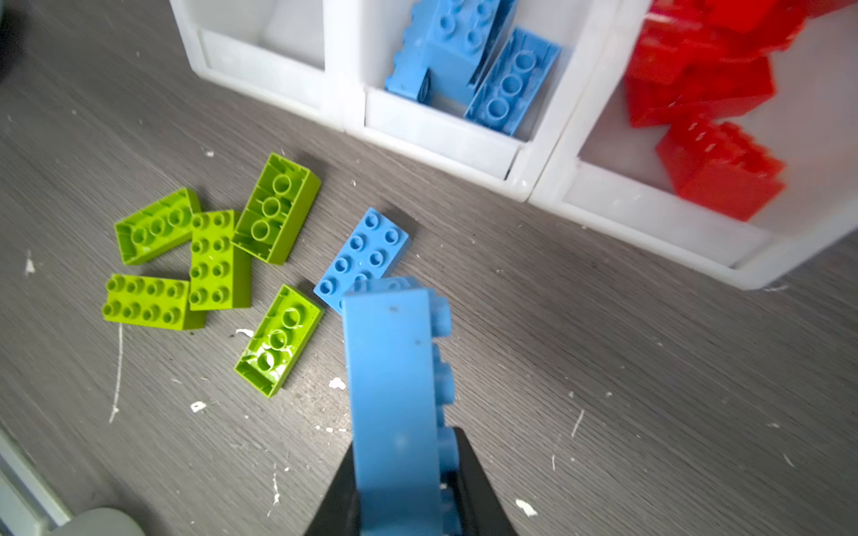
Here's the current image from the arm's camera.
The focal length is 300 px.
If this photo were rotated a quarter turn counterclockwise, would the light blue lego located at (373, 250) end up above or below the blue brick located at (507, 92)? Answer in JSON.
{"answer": "below"}

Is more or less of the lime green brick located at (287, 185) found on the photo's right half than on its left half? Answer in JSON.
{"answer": "less"}

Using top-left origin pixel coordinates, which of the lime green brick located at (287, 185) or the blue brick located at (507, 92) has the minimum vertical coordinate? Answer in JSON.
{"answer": "the blue brick"}

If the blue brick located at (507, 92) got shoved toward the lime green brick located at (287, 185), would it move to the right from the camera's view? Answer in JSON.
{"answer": "no"}

